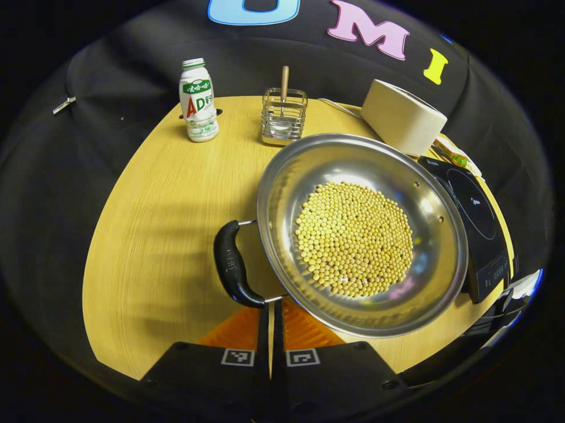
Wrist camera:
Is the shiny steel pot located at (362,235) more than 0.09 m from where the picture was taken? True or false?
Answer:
True
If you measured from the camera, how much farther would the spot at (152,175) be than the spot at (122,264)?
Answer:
Roughly 0.092 m
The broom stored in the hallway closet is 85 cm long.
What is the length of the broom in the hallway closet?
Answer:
85 cm
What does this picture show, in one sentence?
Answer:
A gripper is at a light wooden table with a metal pan of round yellowish beans, a white bottle, a wire basket, a pale box-shaped object and a black cooktop.
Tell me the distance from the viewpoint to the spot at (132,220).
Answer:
Roughly 0.205 m
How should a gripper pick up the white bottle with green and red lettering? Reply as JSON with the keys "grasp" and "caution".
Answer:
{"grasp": "close the jaws around the sides of the body and keep it upright", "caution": "squeeze gently so the bottle is not crushed or tipped over"}
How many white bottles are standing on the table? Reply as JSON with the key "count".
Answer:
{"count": 1}
